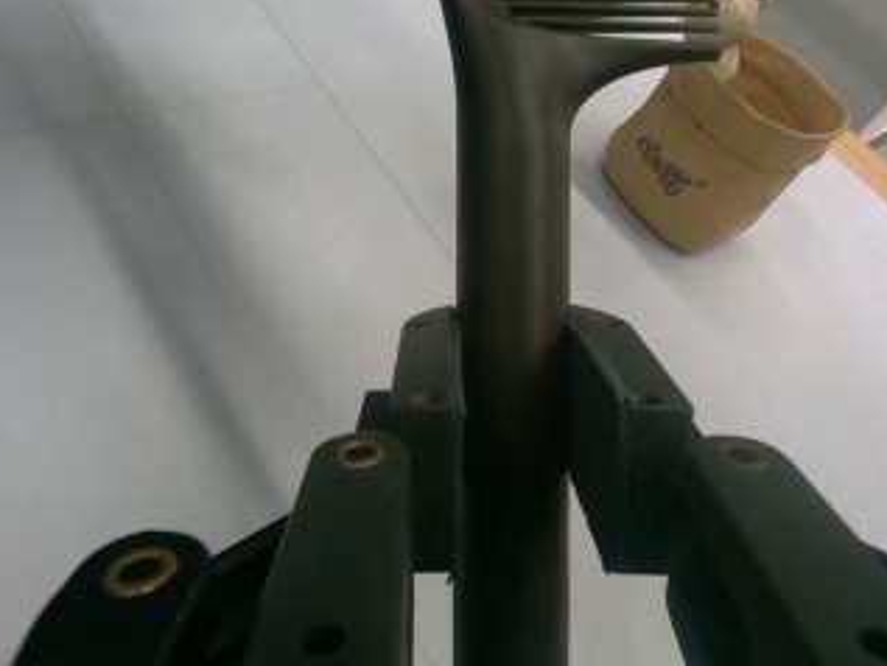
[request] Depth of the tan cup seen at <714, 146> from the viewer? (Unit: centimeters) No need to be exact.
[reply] 26 cm
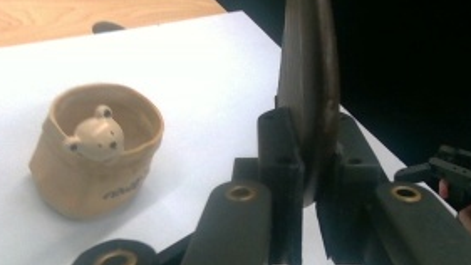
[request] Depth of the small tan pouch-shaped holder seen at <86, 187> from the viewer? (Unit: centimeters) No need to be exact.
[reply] 25 cm
